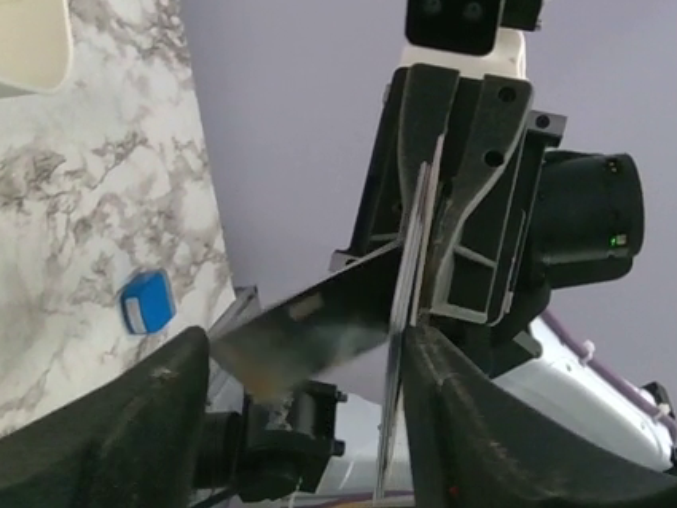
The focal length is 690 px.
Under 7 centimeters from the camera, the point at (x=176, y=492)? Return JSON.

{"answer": false}

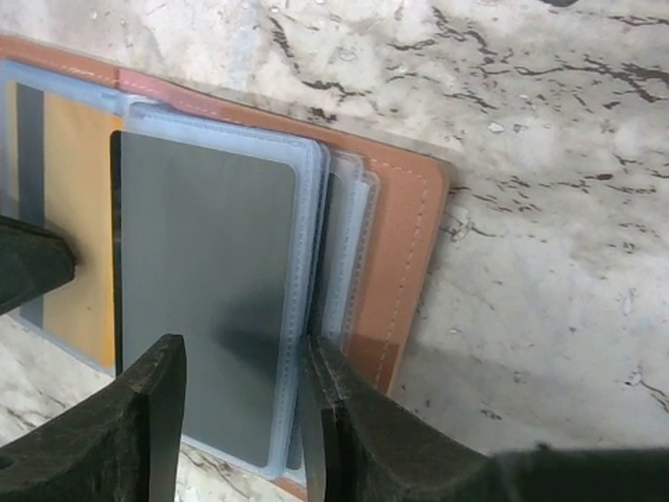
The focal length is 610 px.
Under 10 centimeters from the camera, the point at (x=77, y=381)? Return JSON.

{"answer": false}

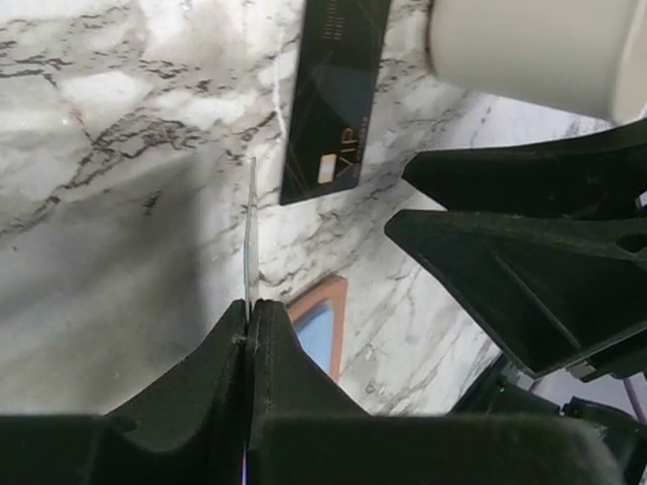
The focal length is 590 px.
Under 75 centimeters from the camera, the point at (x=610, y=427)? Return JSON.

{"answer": true}

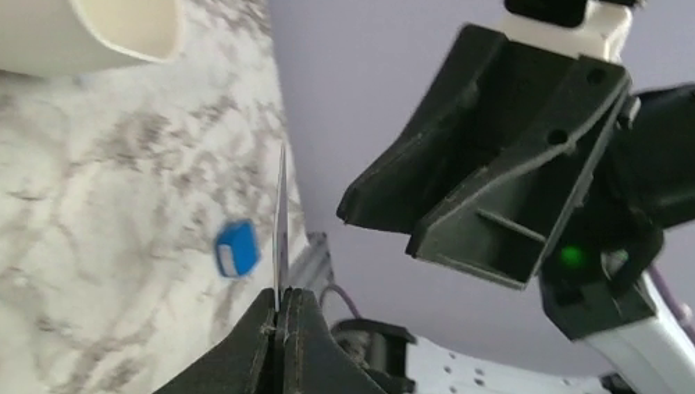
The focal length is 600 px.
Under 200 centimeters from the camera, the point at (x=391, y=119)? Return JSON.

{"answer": true}

